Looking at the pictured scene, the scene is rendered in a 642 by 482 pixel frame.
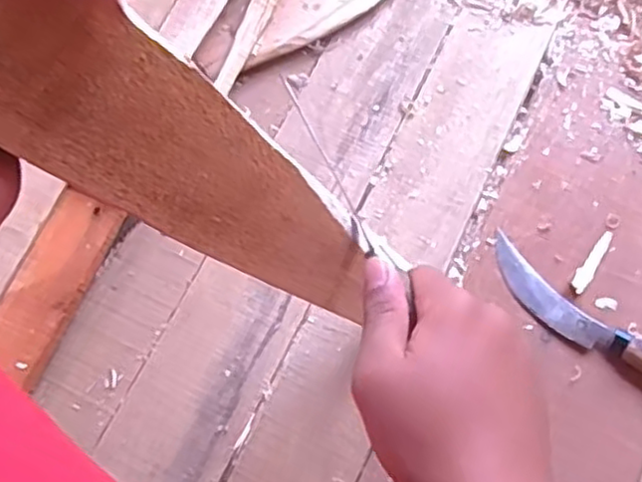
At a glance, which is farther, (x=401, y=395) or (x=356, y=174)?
(x=356, y=174)

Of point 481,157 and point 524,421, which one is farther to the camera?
point 481,157

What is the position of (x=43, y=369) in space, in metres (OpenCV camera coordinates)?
(-0.202, 0.093, 0.520)

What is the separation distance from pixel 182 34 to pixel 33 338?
0.254m

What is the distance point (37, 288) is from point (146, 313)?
0.081 metres

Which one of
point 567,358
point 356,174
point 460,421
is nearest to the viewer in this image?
point 460,421

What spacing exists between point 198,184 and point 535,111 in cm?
40.9

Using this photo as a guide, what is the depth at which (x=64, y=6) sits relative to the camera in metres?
0.173

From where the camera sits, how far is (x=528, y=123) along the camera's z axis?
57.3cm

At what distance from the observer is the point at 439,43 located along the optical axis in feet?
1.978

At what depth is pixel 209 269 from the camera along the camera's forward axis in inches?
21.63

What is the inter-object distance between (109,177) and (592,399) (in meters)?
0.407

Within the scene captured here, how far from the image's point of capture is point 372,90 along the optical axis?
0.592 m

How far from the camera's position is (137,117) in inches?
8.26

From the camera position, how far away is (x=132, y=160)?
0.219 metres

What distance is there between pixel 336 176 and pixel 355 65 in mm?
108

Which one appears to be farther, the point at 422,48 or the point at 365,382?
the point at 422,48

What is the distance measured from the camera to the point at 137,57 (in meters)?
0.198

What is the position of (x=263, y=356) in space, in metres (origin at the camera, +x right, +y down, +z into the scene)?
(-0.043, 0.085, 0.527)

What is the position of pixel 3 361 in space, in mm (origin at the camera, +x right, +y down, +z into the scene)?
(-219, 82, 493)

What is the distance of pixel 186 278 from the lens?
0.549 meters

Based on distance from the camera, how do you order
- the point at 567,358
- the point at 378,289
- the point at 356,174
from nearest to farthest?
the point at 378,289 → the point at 567,358 → the point at 356,174

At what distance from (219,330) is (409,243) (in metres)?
0.160
